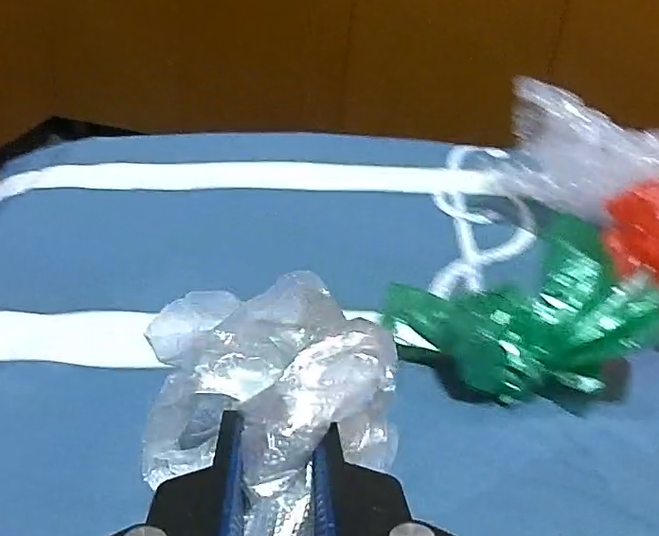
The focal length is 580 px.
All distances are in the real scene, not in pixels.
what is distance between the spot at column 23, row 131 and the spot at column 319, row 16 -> 787 millimetres
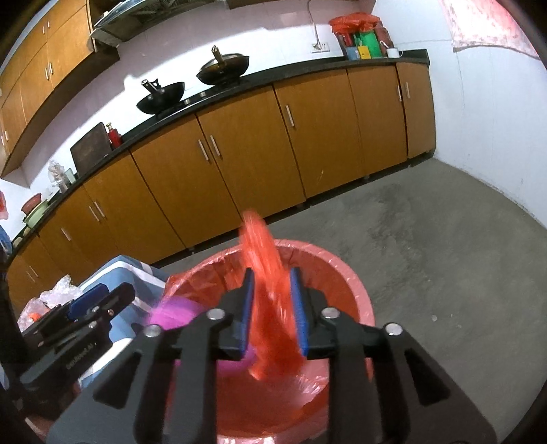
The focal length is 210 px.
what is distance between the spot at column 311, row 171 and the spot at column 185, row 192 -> 667 millimetres
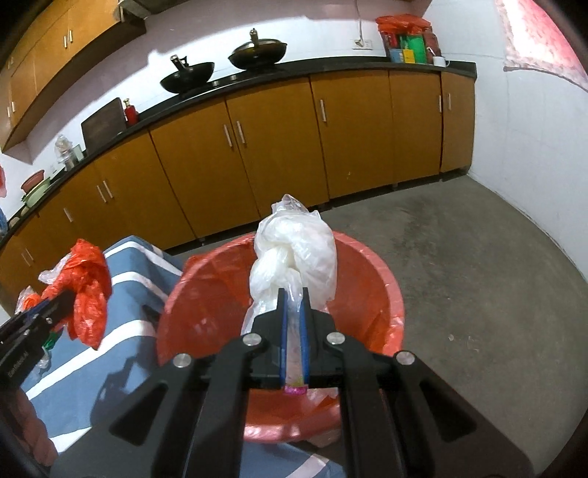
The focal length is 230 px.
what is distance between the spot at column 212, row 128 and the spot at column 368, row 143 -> 753 millimetres
